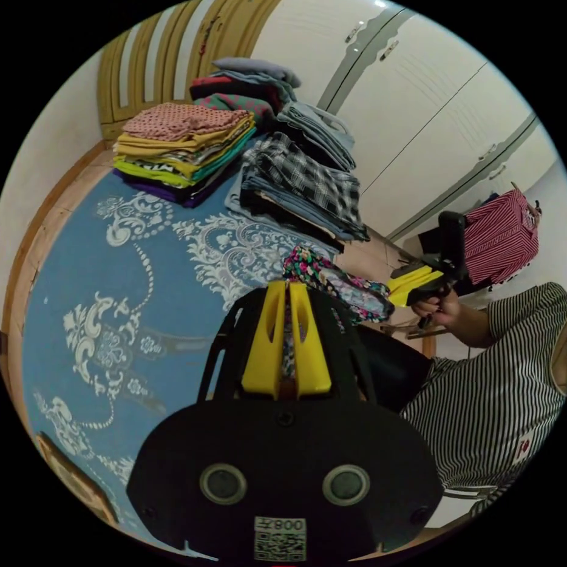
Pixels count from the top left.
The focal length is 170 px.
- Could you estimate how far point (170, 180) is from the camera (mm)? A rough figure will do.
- Around 493 millimeters
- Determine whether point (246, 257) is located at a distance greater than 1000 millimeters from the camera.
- No
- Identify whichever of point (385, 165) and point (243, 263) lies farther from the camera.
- Point (385, 165)
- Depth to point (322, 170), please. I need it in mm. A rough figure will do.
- Around 624 millimeters
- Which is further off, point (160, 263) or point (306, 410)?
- Point (160, 263)
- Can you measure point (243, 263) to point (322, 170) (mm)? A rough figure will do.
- Around 507 millimeters
